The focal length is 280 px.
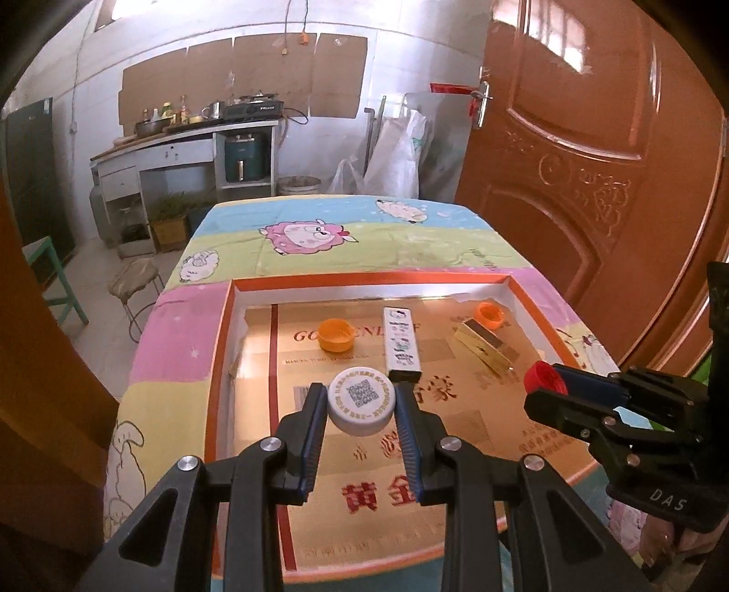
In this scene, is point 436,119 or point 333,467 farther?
point 436,119

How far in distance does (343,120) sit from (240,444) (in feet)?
6.588

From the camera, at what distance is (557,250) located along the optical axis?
0.578 meters

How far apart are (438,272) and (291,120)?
70.84 inches

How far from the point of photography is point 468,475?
0.210 feet

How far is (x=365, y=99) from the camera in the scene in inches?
59.04

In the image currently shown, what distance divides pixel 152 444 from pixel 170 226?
1710 mm

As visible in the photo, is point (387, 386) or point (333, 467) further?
point (333, 467)

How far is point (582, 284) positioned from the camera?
51.4 centimetres

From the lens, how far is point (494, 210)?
2.599 feet

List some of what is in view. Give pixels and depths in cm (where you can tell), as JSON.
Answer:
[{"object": "orange door", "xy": [592, 182]}, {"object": "shallow orange-rimmed cardboard tray", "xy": [227, 328], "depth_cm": 20.3}, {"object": "cartoon sheep cloth", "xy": [318, 237], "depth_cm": 37.2}, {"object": "gold box", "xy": [486, 351], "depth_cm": 22.4}, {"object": "QR code", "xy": [361, 399], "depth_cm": 11.5}, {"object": "stool", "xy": [136, 283], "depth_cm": 82.6}]

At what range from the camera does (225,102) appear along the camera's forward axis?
1.270m

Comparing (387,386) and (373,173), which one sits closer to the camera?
(387,386)

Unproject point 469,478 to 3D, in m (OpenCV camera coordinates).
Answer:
(0.029, 0.043, 0.063)

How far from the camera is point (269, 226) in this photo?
1.271 ft

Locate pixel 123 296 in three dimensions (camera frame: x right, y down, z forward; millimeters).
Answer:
(-912, -85, 780)

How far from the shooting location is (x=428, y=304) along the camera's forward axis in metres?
0.283

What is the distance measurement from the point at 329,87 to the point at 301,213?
5.502ft
